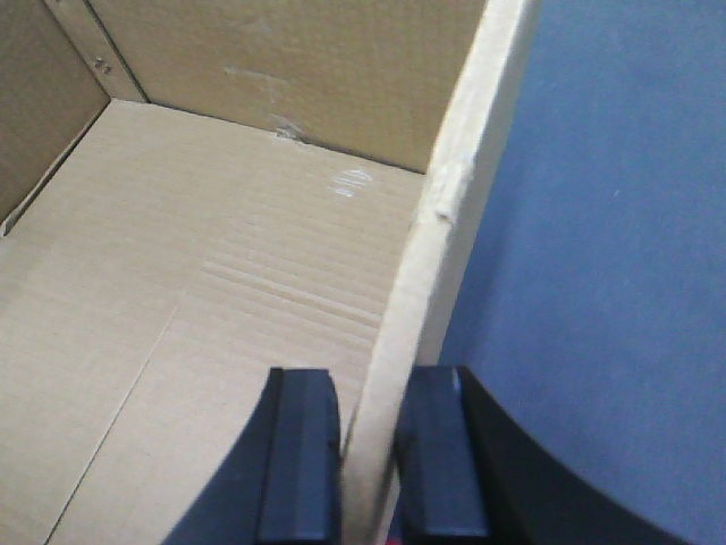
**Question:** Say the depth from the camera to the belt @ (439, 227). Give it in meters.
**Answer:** I'd say 0.105 m.

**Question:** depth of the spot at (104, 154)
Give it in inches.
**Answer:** 15.3 in.

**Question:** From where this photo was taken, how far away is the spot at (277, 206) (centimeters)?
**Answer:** It's about 35.1 cm away.

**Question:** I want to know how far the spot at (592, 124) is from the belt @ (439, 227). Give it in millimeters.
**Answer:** About 545 mm apart.

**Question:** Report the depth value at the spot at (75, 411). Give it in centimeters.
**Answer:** Roughly 30.2 cm.

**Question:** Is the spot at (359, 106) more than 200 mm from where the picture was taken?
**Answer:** yes

